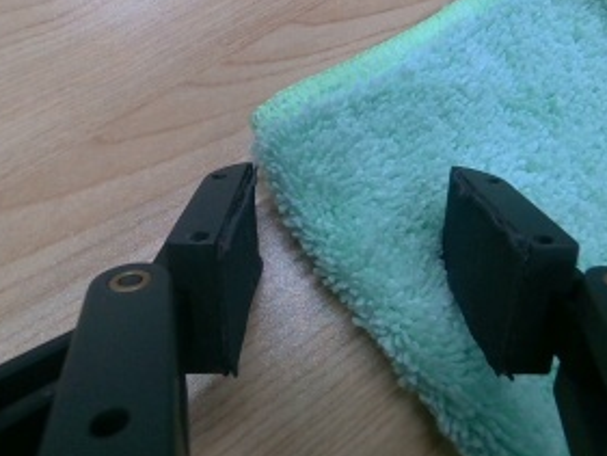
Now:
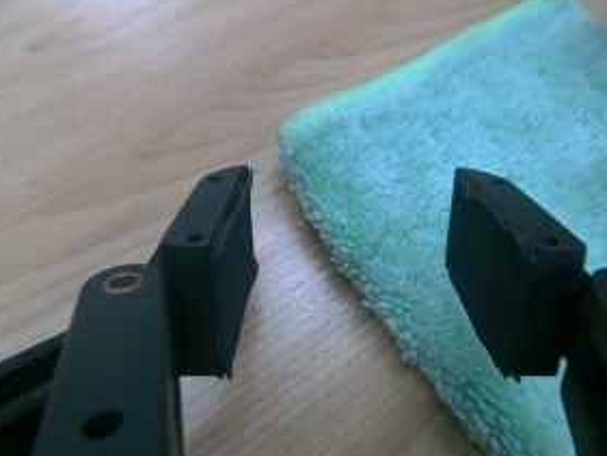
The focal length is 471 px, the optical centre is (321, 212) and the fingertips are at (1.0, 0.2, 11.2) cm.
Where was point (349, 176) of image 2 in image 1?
[334, 177]
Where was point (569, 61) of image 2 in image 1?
out of view
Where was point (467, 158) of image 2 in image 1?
[480, 145]
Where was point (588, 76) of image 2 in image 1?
out of view
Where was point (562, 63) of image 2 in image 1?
[602, 28]
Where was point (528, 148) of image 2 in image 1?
[551, 132]
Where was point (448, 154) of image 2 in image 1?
[458, 140]
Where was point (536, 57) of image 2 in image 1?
[573, 17]
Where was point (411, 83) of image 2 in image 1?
[416, 51]
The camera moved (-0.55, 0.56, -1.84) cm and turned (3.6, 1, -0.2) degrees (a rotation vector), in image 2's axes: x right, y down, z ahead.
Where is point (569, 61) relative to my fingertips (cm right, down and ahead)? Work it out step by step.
Match in image 1: out of view, so can't triangulate
Depth ~ 15.4 cm
Right of the camera = (x - centre x) * depth / focal length = (569 - 321) * 15.4 / 471 = 8.1 cm
Down from the camera = (y - centre y) * depth / focal length = (61 - 212) * 15.4 / 471 = -4.9 cm
Offset = (right, down, depth) - fingertips = (8.1, -4.9, 15.4) - (1.0, 0.2, 11.2) = (7.1, -5.1, 4.2) cm
Is that point where the fingertips would close? no
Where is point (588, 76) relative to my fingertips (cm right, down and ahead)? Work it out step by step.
Match in image 1: out of view, so can't triangulate
Depth ~ 15.1 cm
Right of the camera = (x - centre x) * depth / focal length = (588 - 321) * 15.1 / 471 = 8.6 cm
Down from the camera = (y - centre y) * depth / focal length = (76 - 212) * 15.1 / 471 = -4.4 cm
Offset = (right, down, depth) - fingertips = (8.6, -4.4, 15.1) - (1.0, 0.2, 11.2) = (7.6, -4.6, 3.9) cm
Is that point where the fingertips would close? no
